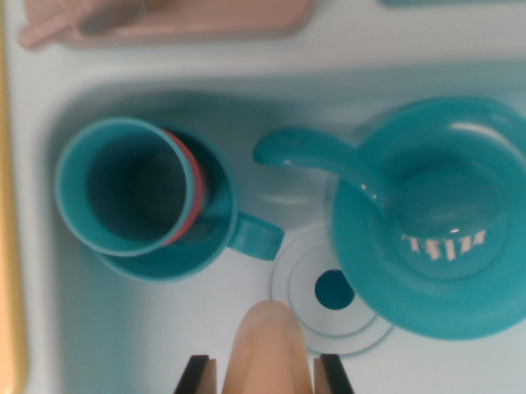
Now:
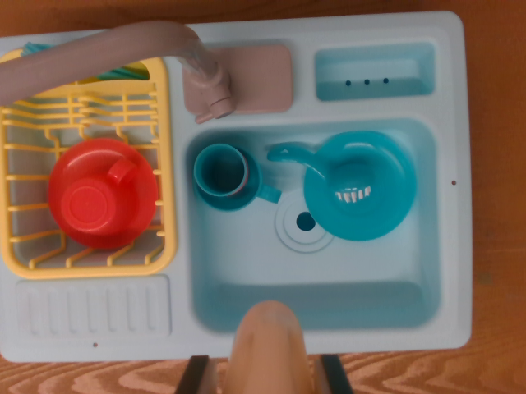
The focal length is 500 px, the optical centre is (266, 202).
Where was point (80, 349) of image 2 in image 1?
out of view
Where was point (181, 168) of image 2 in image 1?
[32, 179]
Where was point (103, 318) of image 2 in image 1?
out of view
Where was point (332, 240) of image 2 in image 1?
[389, 334]
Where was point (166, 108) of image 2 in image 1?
out of view
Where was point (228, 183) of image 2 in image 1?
[169, 212]
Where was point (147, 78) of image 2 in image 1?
out of view
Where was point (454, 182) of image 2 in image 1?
out of view
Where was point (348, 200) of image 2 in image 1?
[437, 255]
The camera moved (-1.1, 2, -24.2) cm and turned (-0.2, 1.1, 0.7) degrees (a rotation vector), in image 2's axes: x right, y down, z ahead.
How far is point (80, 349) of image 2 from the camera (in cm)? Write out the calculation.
Same point in image 1: out of view, so can't triangulate
Estimated depth ~ 42.3 cm
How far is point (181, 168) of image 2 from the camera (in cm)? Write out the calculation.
Same point in image 1: (32, 179)
Lens distortion: small
Without the rotation = (32, 179) rotated by (0.2, -1.1, -0.7) degrees = (20, 180)
Disparity in x = 20 - 181 = -161 px
Pixels from centre = 20 - 266 = -246 px
Depth = (focal length * move right - pixels from centre * move ahead) / disparity = (500 * (-1.1) - (-246) * (-24.2)) / (-161) = (-550 - 5953.2) / (-161) = -6503.2 / (-161) = 40.4 cm
